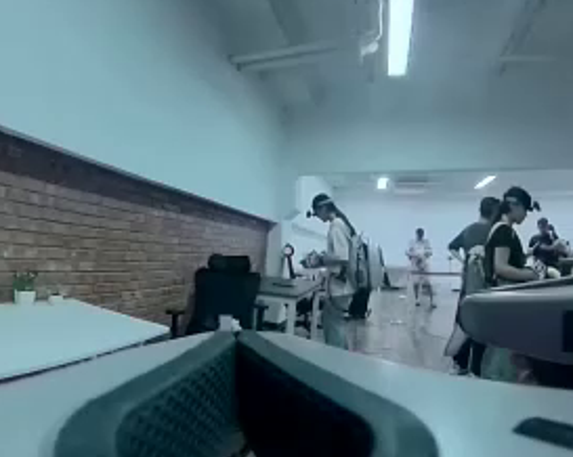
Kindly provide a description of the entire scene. The scene is a bluish-tinted indoor space with a brick wall on the left, a pale table bearing a small potted plant, and a black office chair beside a desk. Several people stand in the middle and on the right, some of them wearing backpacks and devices on their heads, while another person stands farther back on a shiny floor. Dark, textured gripper parts occupy the foreground, and bright strip lights are mounted on the ceiling.
depth of the white desk at pixel (13, 334)
(in centimeters) Answer in JSON. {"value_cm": 73}
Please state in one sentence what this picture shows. The picture shows an indoor workspace with tables, an office chair and several people standing, seen from behind a dark gripper in the foreground.
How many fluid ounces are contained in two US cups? 16 US fluid ounces.
